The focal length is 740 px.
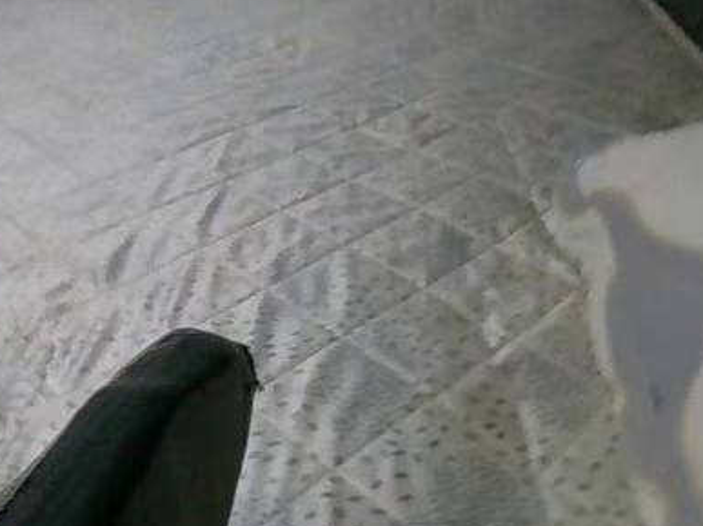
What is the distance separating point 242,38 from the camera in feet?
3.811

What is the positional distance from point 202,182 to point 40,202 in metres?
0.161

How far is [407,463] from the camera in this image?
1.614 feet

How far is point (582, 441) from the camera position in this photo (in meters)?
0.499

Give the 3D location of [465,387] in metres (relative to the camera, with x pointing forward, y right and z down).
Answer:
(0.548, 0.087, 0.094)

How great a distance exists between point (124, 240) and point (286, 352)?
0.777 feet

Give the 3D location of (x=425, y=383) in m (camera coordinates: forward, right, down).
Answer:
(0.552, 0.057, 0.091)

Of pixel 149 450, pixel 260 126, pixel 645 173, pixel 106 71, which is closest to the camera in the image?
pixel 149 450

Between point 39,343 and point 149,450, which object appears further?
point 39,343

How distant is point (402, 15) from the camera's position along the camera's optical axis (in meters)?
1.214

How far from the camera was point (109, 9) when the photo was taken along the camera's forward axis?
129.2 centimetres

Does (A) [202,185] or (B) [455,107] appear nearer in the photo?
(A) [202,185]

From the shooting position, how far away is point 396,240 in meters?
0.708

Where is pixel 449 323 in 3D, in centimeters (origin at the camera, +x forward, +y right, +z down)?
(60.6, 8.2, 5.1)

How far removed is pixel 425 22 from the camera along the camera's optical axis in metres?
1.179

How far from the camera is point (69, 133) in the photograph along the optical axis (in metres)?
0.931

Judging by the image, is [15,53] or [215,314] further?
[15,53]

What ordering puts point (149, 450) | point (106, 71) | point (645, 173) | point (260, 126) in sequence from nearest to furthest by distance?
1. point (149, 450)
2. point (645, 173)
3. point (260, 126)
4. point (106, 71)

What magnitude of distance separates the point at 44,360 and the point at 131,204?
22.8cm

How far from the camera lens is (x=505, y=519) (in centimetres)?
45.2

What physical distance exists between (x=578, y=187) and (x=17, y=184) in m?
0.586

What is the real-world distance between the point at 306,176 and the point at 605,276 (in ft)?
1.224

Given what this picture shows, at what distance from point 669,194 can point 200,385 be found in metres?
0.502
